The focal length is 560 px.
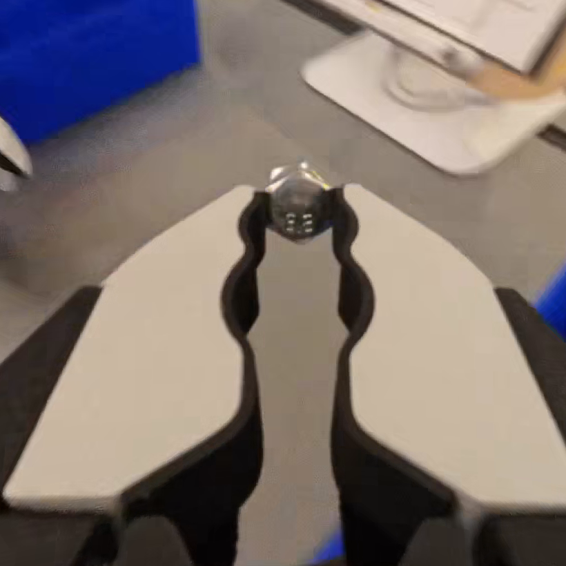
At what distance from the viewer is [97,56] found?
515 mm

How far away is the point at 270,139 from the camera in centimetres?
52.0

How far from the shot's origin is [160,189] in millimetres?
496

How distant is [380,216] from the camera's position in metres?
0.112

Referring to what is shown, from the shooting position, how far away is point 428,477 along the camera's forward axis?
2.63 inches

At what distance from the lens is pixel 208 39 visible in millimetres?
632

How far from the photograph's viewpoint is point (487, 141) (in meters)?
0.484

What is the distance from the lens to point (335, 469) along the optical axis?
0.267 ft

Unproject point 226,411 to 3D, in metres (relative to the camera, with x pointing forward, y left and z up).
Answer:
(0.075, 0.007, -0.016)

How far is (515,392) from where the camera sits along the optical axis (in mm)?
76
